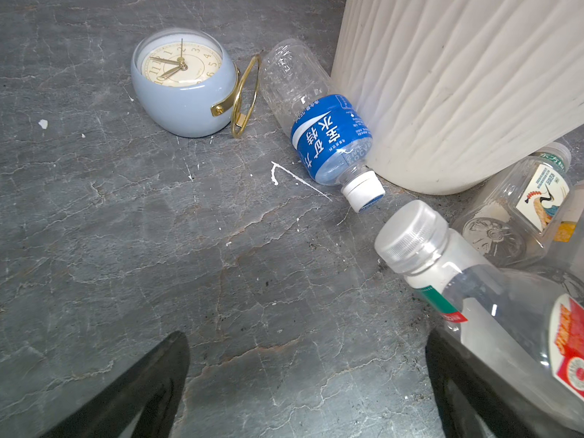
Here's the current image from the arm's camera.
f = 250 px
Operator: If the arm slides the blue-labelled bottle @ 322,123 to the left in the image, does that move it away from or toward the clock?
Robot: toward
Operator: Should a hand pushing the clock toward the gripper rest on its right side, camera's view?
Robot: no
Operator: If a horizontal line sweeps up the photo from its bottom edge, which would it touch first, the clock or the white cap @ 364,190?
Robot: the white cap
